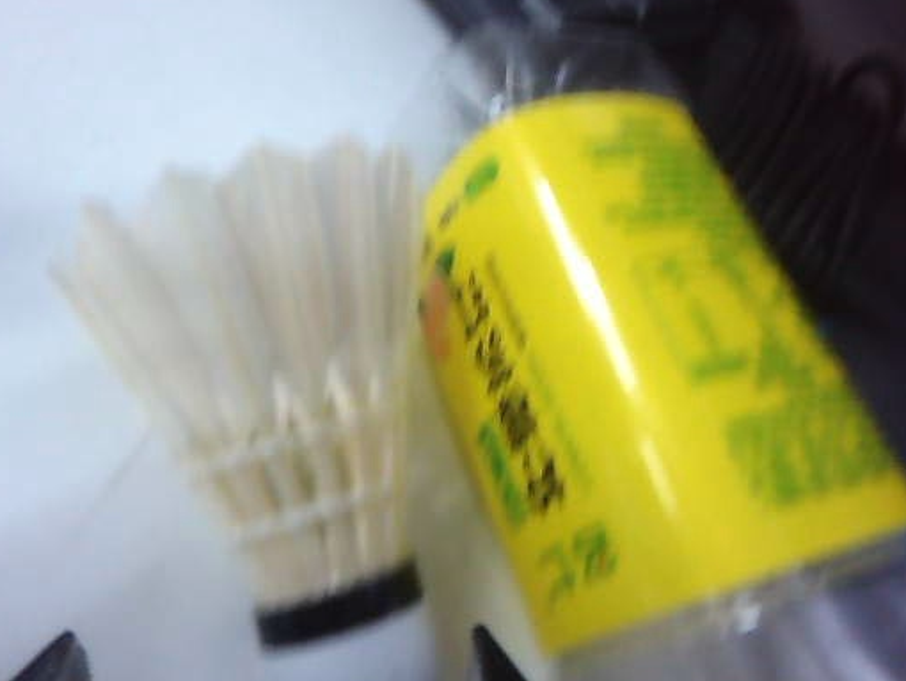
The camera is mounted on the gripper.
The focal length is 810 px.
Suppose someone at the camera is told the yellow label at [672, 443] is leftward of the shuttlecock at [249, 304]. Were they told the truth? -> no
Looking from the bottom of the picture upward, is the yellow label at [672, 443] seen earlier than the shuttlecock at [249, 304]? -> yes
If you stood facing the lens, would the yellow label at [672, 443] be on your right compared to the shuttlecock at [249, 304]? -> no
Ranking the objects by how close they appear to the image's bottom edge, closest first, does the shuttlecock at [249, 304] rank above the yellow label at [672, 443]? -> no
